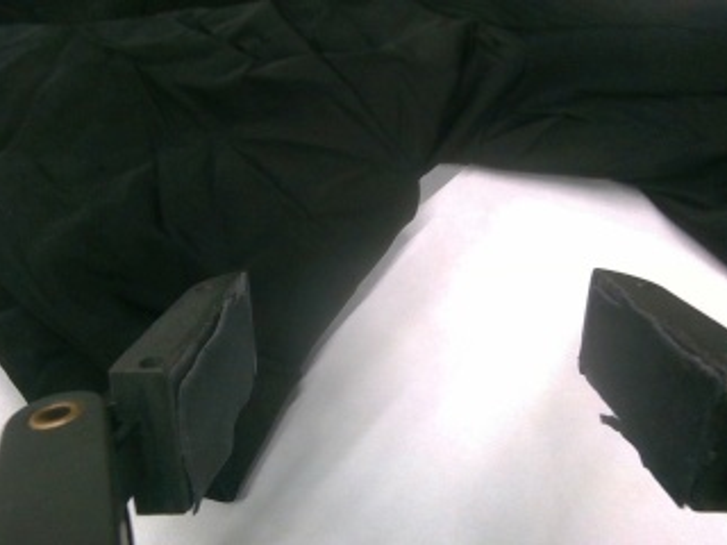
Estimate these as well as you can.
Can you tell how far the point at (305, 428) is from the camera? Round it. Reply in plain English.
The depth of the point at (305, 428) is 14cm.

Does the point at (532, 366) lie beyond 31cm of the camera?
No

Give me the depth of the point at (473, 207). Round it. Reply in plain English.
The point at (473, 207) lies at roughly 19cm from the camera.

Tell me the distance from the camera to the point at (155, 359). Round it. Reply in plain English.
From the lens, the point at (155, 359) is about 7cm away.

